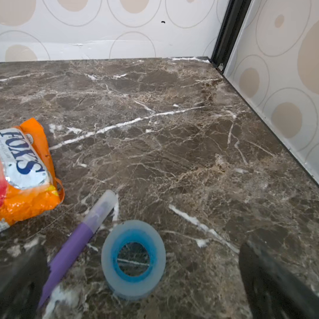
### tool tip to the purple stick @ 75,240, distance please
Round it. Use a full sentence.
The Euclidean distance from the gripper fingertips to the purple stick @ 75,240 is 9 cm.

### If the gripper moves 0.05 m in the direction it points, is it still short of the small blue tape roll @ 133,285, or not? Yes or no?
no

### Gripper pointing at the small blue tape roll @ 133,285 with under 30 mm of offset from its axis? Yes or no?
no

